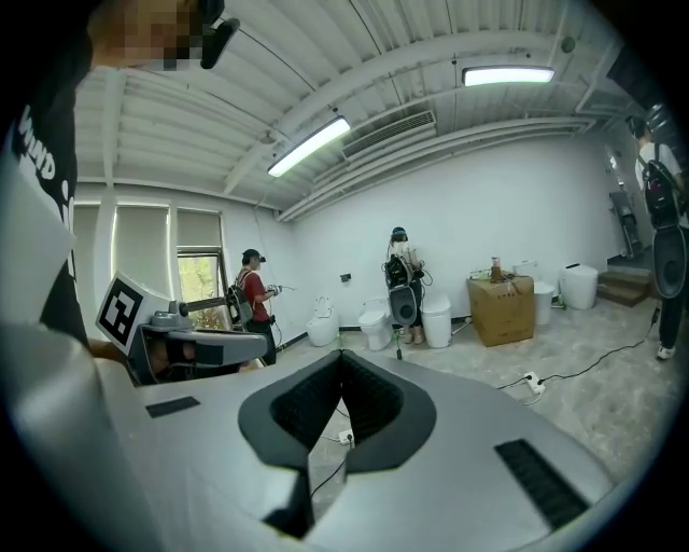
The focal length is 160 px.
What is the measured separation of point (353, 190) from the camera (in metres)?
2.648

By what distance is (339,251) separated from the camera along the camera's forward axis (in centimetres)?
297.2

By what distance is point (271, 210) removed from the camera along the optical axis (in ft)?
10.200

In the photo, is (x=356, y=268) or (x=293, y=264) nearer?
(x=356, y=268)

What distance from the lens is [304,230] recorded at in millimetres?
3349

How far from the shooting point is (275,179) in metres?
2.360

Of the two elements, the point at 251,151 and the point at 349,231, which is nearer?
the point at 251,151

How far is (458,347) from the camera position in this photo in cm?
152.3

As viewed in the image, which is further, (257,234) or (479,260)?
(257,234)

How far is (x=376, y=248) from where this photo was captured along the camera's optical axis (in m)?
2.632

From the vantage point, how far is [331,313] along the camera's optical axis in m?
2.793

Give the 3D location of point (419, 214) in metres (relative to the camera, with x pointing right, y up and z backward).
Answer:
(1.110, 0.911, -2.247)

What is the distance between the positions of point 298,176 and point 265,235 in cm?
125.7

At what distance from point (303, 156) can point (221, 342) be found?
215.8 cm

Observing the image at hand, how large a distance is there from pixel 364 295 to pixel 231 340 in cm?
274.3

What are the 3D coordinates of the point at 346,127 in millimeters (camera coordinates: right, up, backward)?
(6, 1509, -1340)

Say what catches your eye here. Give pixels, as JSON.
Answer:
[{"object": "brown box", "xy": [501, 307]}]

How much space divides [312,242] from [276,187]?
1259mm
